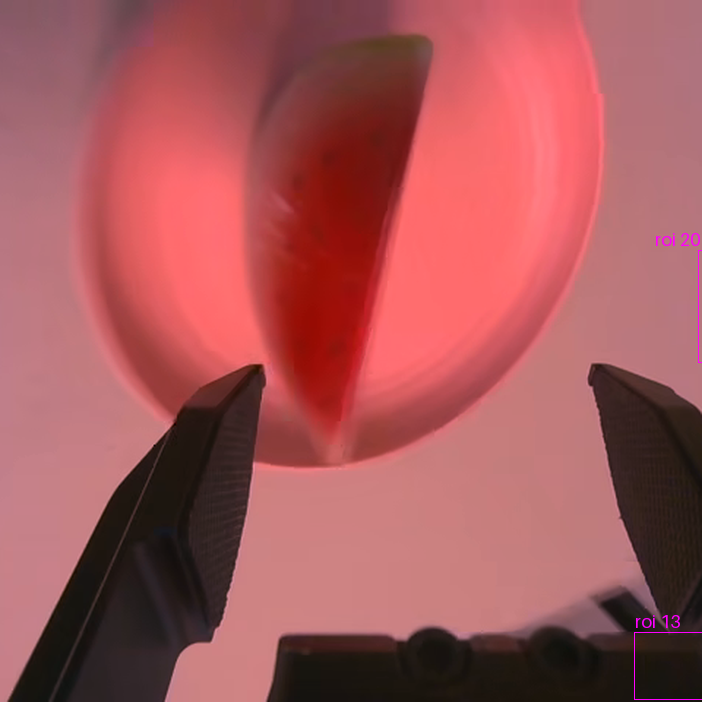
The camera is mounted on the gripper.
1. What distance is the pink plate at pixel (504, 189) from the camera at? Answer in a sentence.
It's 23.6 cm away.
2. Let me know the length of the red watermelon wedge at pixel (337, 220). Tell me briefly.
12.1 cm or so.
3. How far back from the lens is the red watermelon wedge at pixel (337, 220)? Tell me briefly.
21.0 cm.
